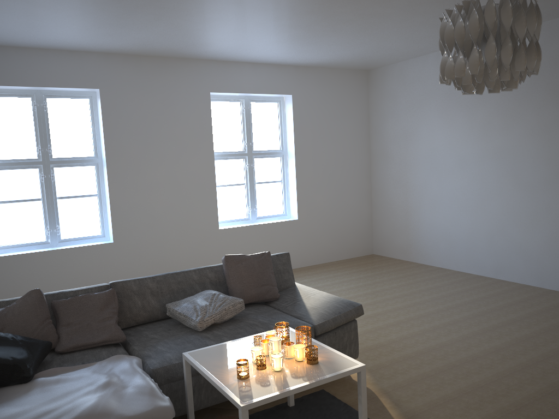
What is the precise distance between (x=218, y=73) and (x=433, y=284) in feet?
11.9

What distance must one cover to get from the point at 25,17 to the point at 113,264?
106 inches

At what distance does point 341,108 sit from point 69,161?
3764 mm

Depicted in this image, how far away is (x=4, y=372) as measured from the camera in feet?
7.96

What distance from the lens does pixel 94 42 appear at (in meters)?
4.85

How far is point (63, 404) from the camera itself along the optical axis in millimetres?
2217

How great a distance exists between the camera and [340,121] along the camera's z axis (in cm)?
705

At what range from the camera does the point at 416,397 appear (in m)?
3.02

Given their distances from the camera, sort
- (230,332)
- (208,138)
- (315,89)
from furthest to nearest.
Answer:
(315,89) → (208,138) → (230,332)

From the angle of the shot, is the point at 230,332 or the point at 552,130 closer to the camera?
the point at 230,332

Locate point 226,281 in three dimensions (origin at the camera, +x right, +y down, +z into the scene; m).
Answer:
(-0.40, 0.48, 3.63)

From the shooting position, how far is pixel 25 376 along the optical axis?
243 centimetres

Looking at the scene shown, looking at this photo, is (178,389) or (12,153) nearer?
(178,389)

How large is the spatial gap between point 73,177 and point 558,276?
5.39 metres

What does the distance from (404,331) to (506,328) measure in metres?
0.86

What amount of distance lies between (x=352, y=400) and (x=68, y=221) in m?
3.92

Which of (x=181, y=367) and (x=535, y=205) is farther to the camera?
(x=535, y=205)

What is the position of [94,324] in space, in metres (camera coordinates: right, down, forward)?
(-1.17, 0.68, 3.07)

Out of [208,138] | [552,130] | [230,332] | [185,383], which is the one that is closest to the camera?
[185,383]

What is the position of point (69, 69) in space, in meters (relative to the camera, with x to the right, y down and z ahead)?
(-2.23, -1.57, 5.15)

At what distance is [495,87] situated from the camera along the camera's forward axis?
189 centimetres

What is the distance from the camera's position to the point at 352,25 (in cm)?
471

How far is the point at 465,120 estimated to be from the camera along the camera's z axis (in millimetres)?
5870
